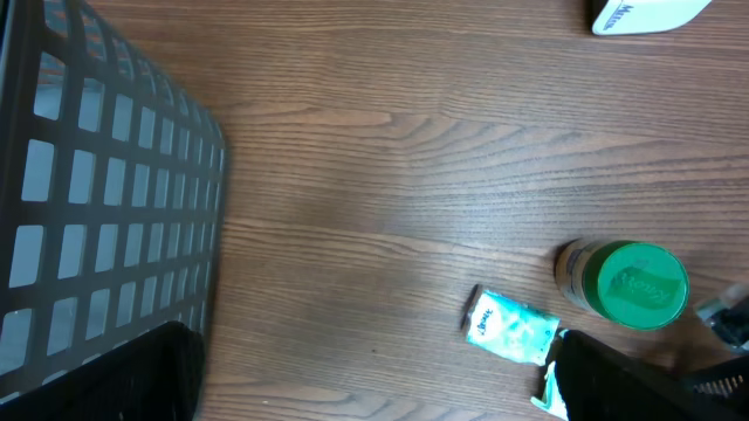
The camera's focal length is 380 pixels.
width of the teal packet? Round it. around 5 cm
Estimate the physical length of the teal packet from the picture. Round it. around 8 cm
